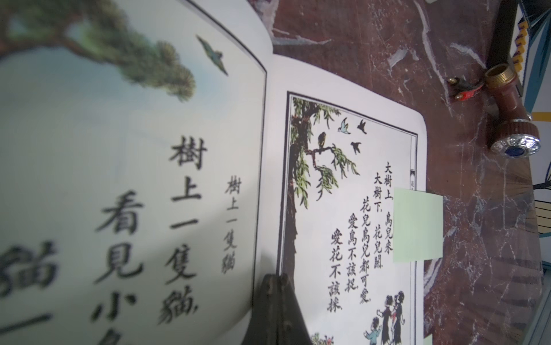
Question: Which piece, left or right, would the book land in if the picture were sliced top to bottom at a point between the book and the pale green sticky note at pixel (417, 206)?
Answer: left

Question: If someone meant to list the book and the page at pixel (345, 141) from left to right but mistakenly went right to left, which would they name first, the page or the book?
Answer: the page

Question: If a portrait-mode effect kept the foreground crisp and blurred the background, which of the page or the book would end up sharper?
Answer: the book

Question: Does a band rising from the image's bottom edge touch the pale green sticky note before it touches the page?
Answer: yes

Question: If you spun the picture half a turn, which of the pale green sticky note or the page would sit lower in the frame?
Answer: the page

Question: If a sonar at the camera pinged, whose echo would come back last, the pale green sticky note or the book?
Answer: the pale green sticky note

